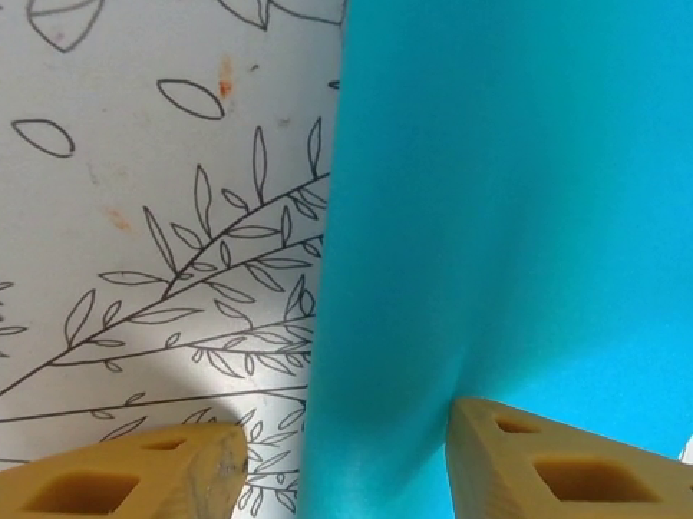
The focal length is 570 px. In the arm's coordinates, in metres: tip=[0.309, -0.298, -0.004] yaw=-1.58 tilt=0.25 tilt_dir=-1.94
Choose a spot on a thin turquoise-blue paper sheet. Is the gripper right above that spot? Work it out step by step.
Thin turquoise-blue paper sheet: pixel (555, 238)
Going straight down, the gripper lands at: (333, 428)
Gap right in the picture ~ 0.035 m
Gap up in the picture ~ 0.031 m
Picture right, in the arm's axes = (cos(yaw), sin(yaw)) = (cos(-1.58), sin(-1.58)) = (-0.009, -1.000)
Picture up, in the arm's axes = (-sin(yaw), cos(yaw)) = (1.000, -0.009)
Move = gap right * picture right + gap up * picture up = 0.035 * (-0.009, -1.000) + 0.031 * (1.000, -0.009) = (0.031, -0.035) m
Target = tip + move = (0.309, -0.298) + (0.031, -0.035) = (0.340, -0.333) m
Distance to move = sqrt(0.031**2 + (-0.035)**2) = 0.047 m
Lined up (within 0.02 m)? 0.047 >= 0.02, so no
